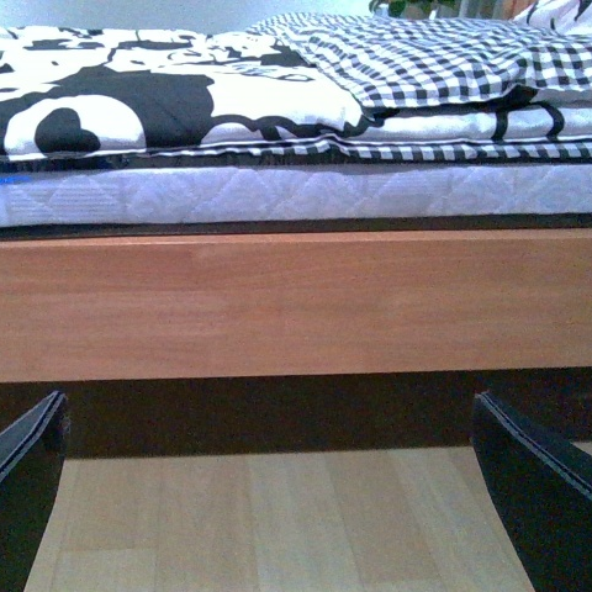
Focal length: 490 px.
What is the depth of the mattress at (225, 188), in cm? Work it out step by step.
Physical size ≈ 5.0 cm
Edge pixels: (225, 167), (226, 221)
Apparent size = √((226 - 225)² + (221 - 167)²) = 54 px
Depth = focal length × physical size / apparent size = 490 × 5.0 / 54 = 45.4 cm
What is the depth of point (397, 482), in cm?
70.8
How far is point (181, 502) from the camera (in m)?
0.68
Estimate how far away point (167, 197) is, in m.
0.45
